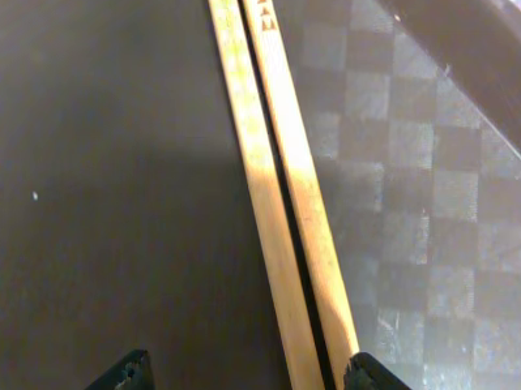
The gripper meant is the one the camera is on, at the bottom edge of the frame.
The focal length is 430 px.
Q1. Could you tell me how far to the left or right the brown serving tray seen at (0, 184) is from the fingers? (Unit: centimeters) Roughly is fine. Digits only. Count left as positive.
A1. 7

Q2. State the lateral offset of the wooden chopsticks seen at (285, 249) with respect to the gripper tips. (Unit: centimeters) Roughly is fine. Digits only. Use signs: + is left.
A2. -1

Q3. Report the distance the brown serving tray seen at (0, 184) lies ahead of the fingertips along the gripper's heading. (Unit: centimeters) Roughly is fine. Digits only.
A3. 3

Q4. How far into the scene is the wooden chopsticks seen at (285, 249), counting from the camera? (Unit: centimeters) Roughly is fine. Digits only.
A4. 11

